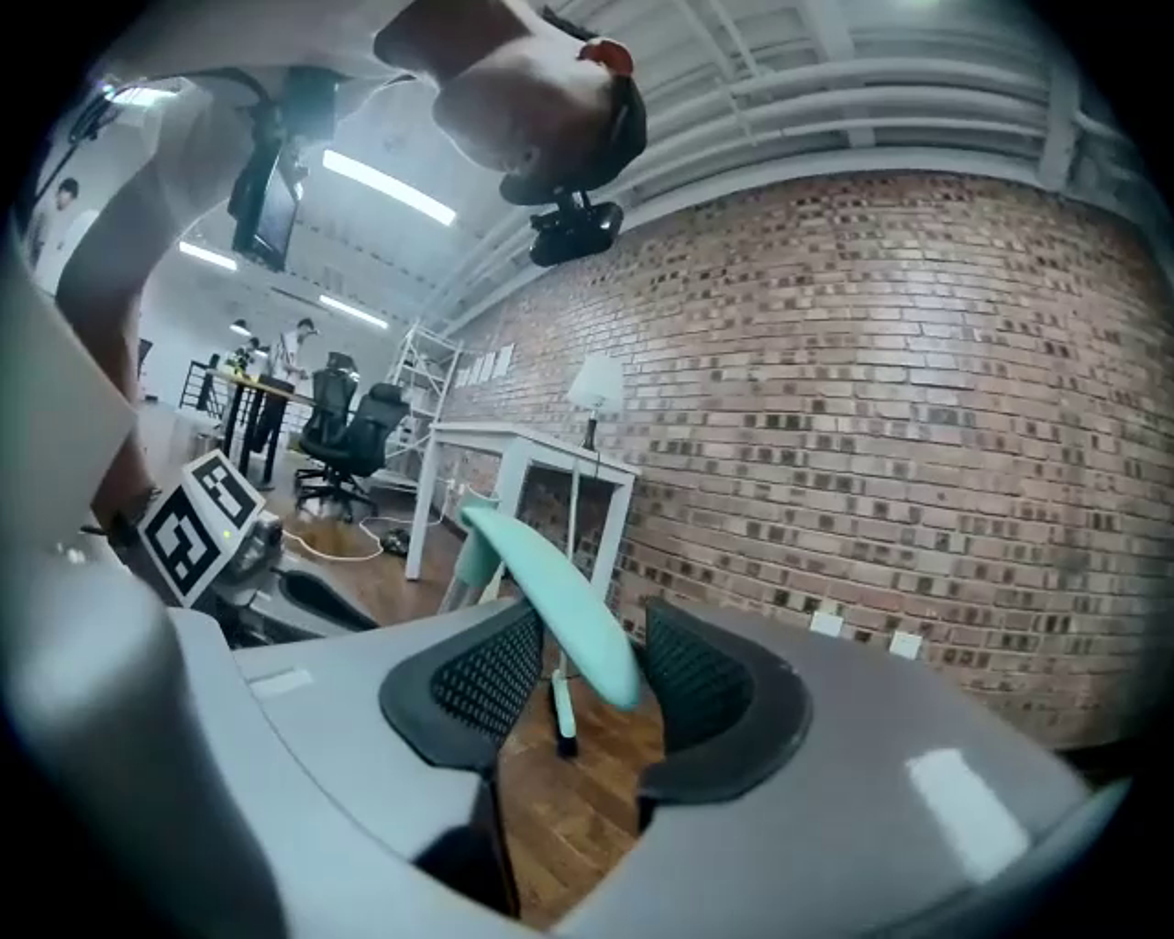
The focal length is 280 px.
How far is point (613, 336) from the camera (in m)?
1.39
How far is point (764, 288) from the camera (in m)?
0.91
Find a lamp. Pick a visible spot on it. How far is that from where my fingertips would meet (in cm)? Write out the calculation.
Where the fingertips would meet: at (576, 596), depth ≈ 10.7 cm
Lamp: at (597, 389), depth ≈ 94.2 cm
Forward = object depth - fingertip depth = 94.2 - 10.7 = 83.5 cm
Right of the fingertips ≈ 2.0 cm
Down from the fingertips ≈ -32.0 cm
Distance = √(forward² + right² + down²) = √(83.5² + 2.0² + (-32.0)²) = 89.4 cm
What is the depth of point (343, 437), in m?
1.74
